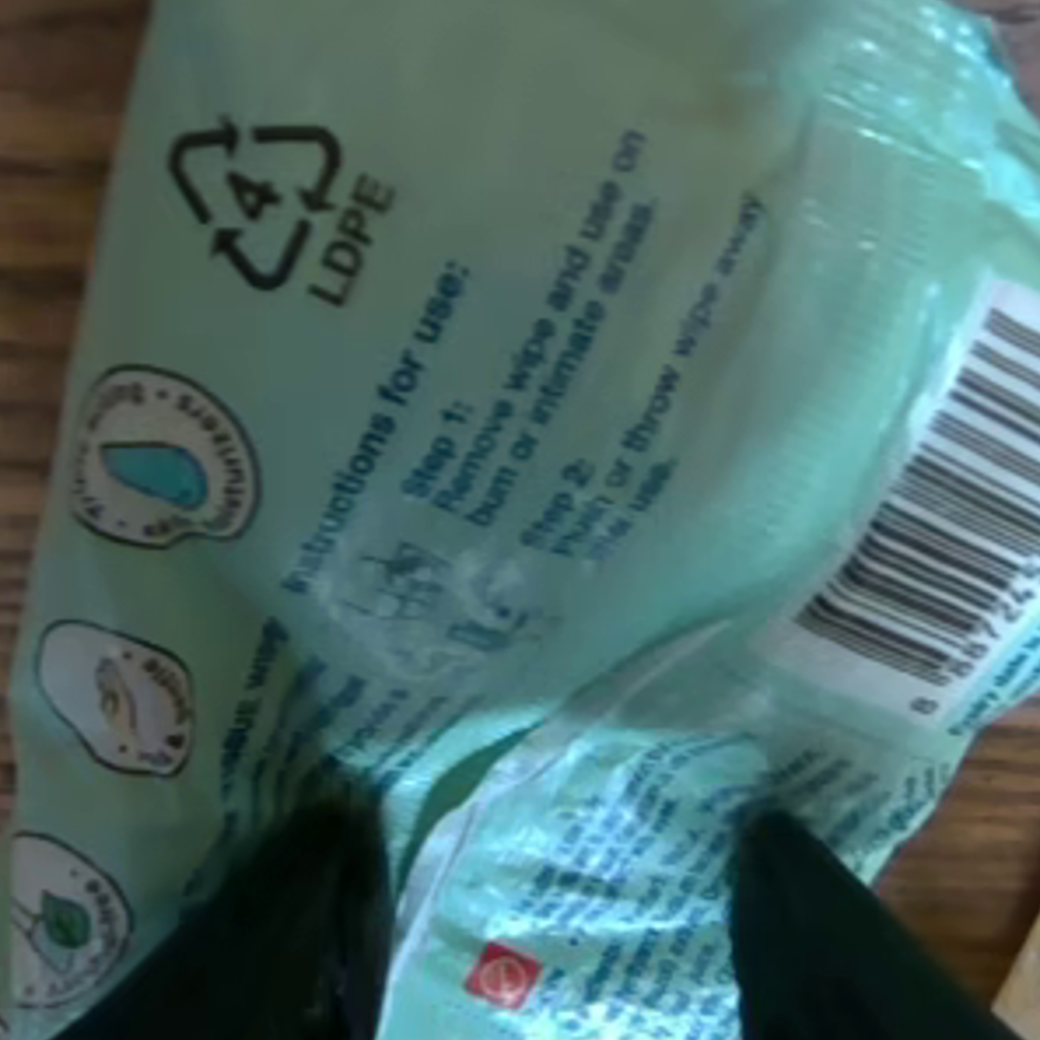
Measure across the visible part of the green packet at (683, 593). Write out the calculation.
True size: about 7.1 cm
Endpoints: (64, 420), (1032, 691)
Size in the image = sqrt((1032 - 64)^2 + (691 - 420)^2) = 1005 px
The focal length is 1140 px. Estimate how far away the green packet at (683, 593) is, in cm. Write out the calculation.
Depth = focal length * true size / size in the image = 1140 * 7.1 / 1005 = 8.1 cm
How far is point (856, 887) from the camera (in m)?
0.077
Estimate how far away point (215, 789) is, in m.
0.086
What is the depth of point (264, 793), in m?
0.086
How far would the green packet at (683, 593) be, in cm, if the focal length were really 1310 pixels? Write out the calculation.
Depth = focal length * true size / size in the image = 1310 * 7.1 / 1005 = 9.3 cm
